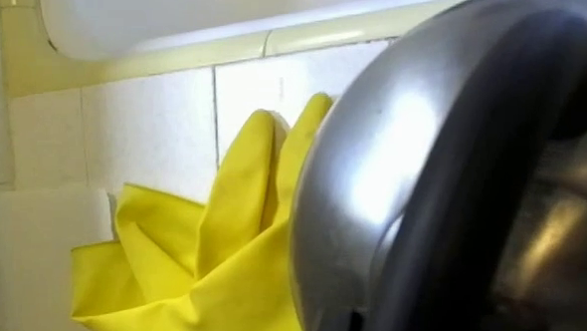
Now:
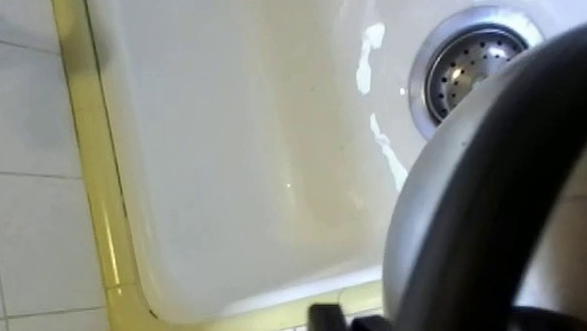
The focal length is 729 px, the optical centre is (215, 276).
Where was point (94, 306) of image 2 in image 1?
out of view
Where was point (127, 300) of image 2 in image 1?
[24, 25]
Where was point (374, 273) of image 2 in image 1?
[308, 16]
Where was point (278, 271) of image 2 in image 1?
[194, 26]
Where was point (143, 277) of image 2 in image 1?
[45, 2]
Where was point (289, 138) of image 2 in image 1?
out of view
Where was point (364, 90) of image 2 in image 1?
out of view
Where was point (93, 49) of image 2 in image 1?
out of view
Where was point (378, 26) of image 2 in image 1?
out of view
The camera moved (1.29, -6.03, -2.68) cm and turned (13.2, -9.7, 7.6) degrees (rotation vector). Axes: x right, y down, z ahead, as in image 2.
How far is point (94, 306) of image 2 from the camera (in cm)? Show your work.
In image 1: out of view, so can't triangulate
Estimated depth ~ 58.8 cm
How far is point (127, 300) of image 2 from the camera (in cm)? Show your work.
In image 1: (24, 25)
Lens distortion: small
Corrected for the turn = (24, 25) rotated by (-13.2, 9.7, -7.6) degrees = (139, 224)
Disparity in y = 224 - 300 = -76 px
Pixels from centre = 224 - 276 = -52 px
Depth = (focal length * move down - pixels from centre * move ahead) / disparity = (729 * (-6.03) - (-52) * (-2.68)) / (-76) = (-4395.87 - 139.36) / (-76) = -4535.23 / (-76) = 59.7 cm
